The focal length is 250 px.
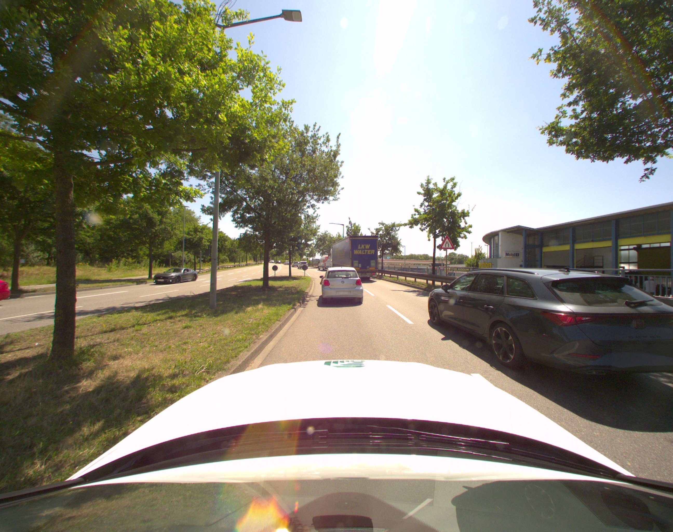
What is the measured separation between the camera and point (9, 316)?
8.18m

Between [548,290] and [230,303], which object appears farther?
[230,303]

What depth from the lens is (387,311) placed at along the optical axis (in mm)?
8138

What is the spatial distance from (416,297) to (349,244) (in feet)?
37.4

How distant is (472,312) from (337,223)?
42985 millimetres

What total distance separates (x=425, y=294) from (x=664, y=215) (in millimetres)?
17289

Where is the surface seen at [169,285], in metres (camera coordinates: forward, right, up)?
(20.48, -13.98, -1.70)

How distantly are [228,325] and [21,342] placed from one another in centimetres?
357

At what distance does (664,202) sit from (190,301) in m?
26.6

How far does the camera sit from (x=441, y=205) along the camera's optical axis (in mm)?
14780

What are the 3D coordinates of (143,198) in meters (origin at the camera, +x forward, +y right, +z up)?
(5.16, -4.04, 1.34)

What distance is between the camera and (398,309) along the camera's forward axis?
27.7 feet

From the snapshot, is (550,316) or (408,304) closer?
(550,316)

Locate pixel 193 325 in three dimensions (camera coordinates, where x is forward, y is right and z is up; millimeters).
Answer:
(6092, -3588, -1467)

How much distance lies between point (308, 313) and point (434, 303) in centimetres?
384

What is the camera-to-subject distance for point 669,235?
51.4 ft

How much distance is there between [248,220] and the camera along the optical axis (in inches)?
471

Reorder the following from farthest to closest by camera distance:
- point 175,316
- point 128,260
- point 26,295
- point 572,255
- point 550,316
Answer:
point 128,260 > point 572,255 > point 26,295 > point 175,316 > point 550,316

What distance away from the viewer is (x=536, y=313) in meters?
3.25

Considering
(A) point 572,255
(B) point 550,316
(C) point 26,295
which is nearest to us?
(B) point 550,316

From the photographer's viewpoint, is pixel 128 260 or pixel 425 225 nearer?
pixel 425 225

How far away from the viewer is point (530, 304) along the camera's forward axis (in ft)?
11.2

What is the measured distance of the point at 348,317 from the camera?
24.4 feet
